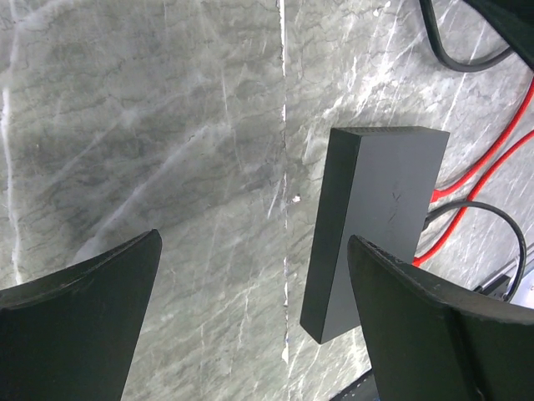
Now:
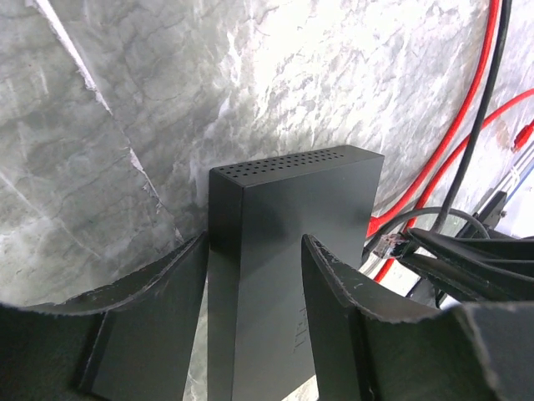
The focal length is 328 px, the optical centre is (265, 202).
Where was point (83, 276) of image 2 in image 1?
[228, 177]
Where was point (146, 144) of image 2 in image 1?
[293, 105]
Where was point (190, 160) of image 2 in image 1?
[309, 128]
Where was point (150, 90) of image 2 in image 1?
[306, 73]
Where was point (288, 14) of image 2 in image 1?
[388, 58]
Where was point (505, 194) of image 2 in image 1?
[508, 279]
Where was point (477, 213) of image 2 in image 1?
[482, 287]
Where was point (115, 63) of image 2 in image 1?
[297, 50]
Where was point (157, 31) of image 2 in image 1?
[322, 41]
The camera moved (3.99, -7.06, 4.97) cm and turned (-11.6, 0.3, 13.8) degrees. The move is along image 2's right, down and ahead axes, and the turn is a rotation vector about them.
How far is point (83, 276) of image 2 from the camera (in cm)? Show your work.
Same point in image 1: (228, 177)
Lens distortion: small
Without the rotation = (228, 177) rotated by (11.6, -0.3, -13.8) degrees = (212, 119)
Parallax in y = 119 − 276 = -157 px
Pixels from centre = 119 − 202 = -83 px
Depth = (focal length × move down − pixels from centre × move ahead) ÷ parallax = (328 × (-7.06) − (-83) × 4.97) ÷ (-157) = (-2315.68 − (-412.51)) ÷ (-157) = -1903.17 ÷ (-157) = 12.1 cm
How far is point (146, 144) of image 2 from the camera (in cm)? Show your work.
Same point in image 1: (293, 105)
Lens distortion: small
Without the rotation = (293, 105) rotated by (11.6, -0.3, -13.8) degrees = (259, 24)
Parallax in y = 24 − 144 = -120 px
Pixels from centre = 24 − 202 = -178 px
Depth = (focal length × move down − pixels from centre × move ahead) ÷ parallax = (328 × (-7.06) − (-178) × 4.97) ÷ (-120) = (-2315.68 − (-884.66)) ÷ (-120) = -1431.02 ÷ (-120) = 11.9 cm
